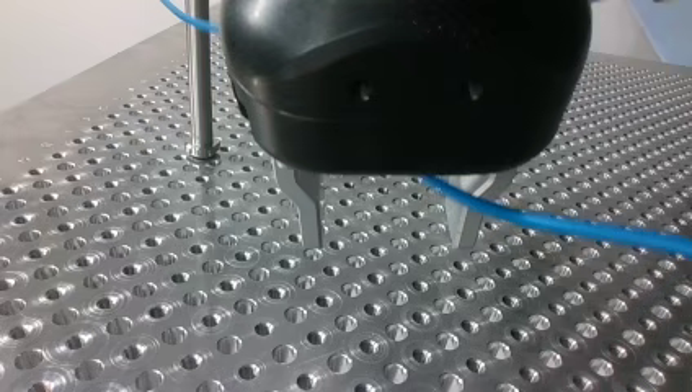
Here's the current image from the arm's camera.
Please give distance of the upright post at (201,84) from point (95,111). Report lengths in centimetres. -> 10.4 centimetres.
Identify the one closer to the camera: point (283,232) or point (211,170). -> Point (283,232).
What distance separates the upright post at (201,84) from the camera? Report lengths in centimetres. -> 27.2 centimetres.
